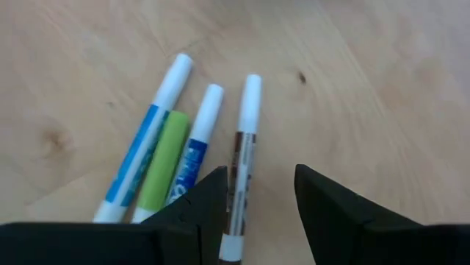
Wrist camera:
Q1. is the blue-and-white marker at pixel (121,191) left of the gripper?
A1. Yep

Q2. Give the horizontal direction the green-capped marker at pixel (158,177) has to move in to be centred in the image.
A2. Right

